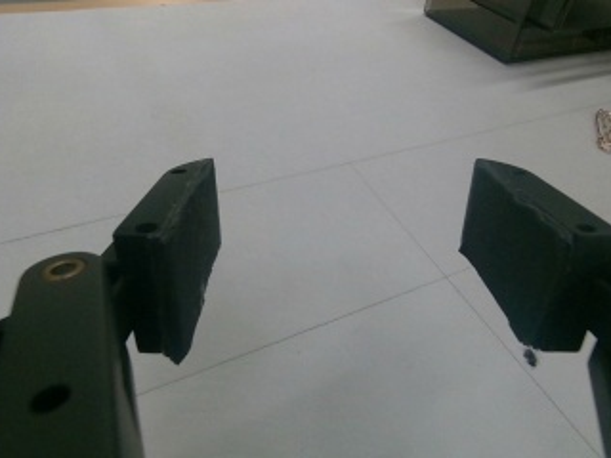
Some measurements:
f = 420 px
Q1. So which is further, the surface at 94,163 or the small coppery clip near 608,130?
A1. the small coppery clip near 608,130

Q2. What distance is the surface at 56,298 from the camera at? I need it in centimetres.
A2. 6.8 cm

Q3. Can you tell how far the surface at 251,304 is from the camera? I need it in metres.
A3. 0.174 m

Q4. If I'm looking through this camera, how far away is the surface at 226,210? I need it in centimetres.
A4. 21.2 cm

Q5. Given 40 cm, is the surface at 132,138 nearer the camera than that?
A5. yes

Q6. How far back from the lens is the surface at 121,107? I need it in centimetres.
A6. 27.4 cm

